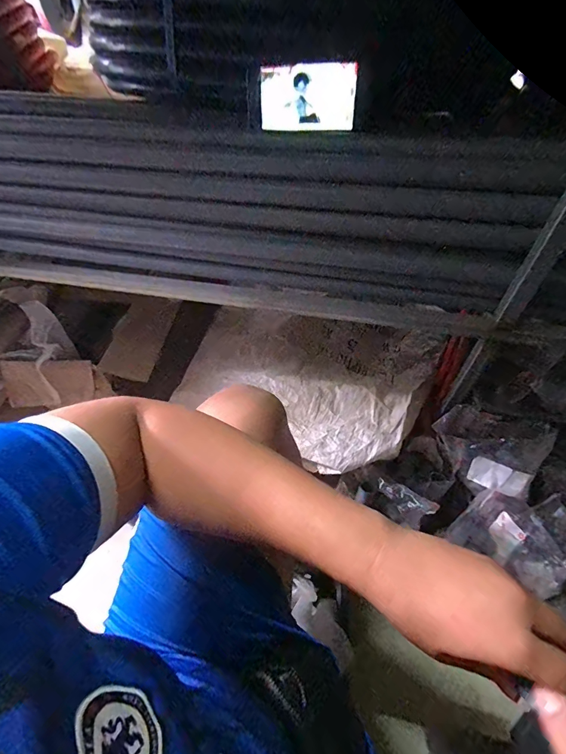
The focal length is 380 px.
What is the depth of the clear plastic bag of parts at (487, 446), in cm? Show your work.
Opposite edges: (432, 426), (550, 453)
Real size ≈ 21.0 cm
Size in pixels = sqrt((550 - 432)^2 + (453 - 426)^2) = 121 px
Depth = focal length * real size / size in pixels = 380 * 21.0 / 121 = 66.0 cm
